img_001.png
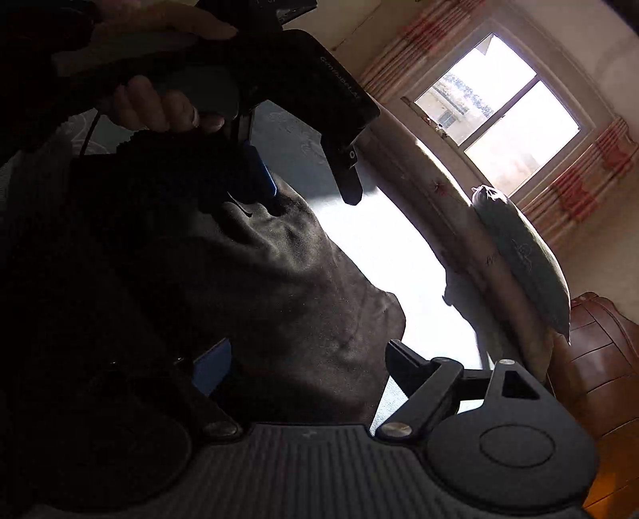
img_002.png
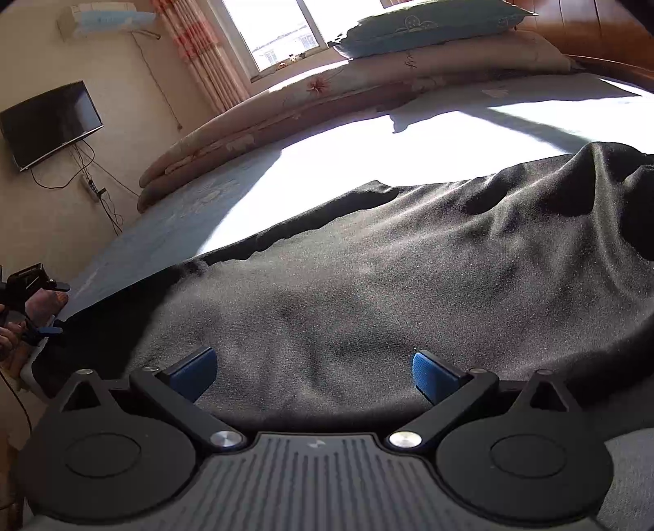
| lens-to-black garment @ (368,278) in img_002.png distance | 8.4 inches |
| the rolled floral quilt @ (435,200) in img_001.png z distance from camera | 39.5 inches |
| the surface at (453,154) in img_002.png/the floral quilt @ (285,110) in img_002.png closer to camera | the surface at (453,154) in img_002.png |
